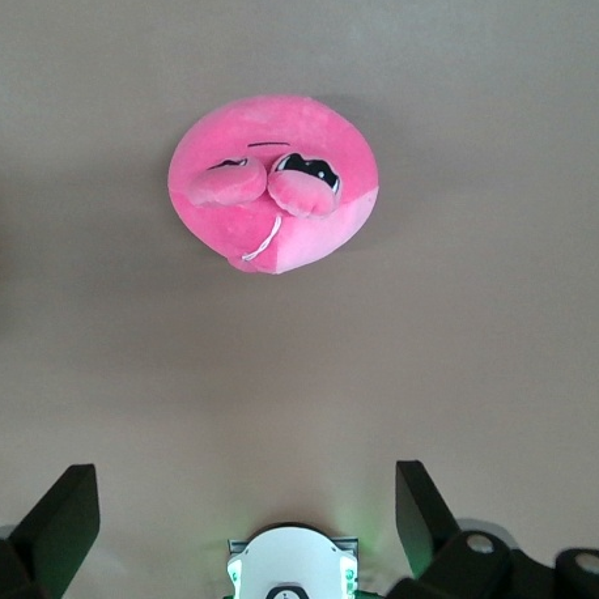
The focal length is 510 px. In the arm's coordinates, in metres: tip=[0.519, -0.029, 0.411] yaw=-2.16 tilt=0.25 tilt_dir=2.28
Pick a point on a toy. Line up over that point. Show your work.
Toy: pixel (275, 177)
Going straight down, the gripper lands at: (285, 243)
Error right in the picture ≈ -0.005 m
Error up in the picture ≈ 0.059 m
Picture right, in the arm's axes = (cos(yaw), sin(yaw)) = (cos(-2.16), sin(-2.16)) = (-0.556, -0.831)
Picture up, in the arm's axes = (-sin(yaw), cos(yaw)) = (0.831, -0.556)
Move = error right * picture right + error up * picture up = -0.005 * (-0.556, -0.831) + 0.059 * (0.831, -0.556) = (0.052, -0.029) m
New position = tip + move = (0.519, -0.029) + (0.052, -0.029) = (0.571, -0.058) m
Length of the move = sqrt(0.052^2 + (-0.029)^2) = 0.060 m
Lined up already (within 0.02 m)? 0.060 >= 0.02, so no
